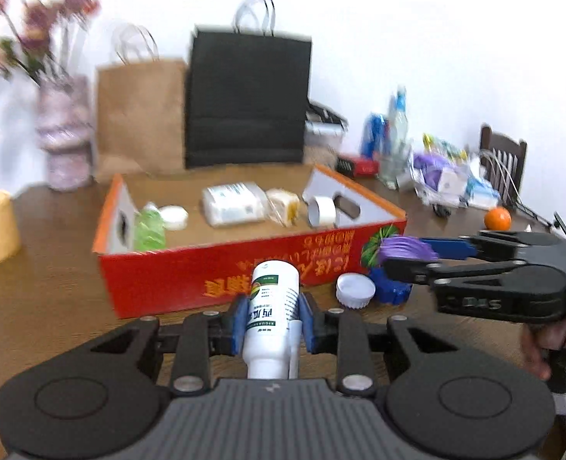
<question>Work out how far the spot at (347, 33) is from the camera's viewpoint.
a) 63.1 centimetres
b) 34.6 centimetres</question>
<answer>a) 63.1 centimetres</answer>
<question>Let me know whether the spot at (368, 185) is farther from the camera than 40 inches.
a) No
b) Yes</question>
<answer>a) No</answer>
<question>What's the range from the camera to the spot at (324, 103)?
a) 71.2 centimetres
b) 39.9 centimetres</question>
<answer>a) 71.2 centimetres</answer>
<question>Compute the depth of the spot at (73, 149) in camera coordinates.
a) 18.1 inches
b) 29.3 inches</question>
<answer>a) 18.1 inches</answer>
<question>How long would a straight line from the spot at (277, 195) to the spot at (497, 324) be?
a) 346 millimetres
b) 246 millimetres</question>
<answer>a) 346 millimetres</answer>
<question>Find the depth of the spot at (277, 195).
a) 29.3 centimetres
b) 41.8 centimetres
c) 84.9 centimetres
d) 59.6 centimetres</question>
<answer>b) 41.8 centimetres</answer>
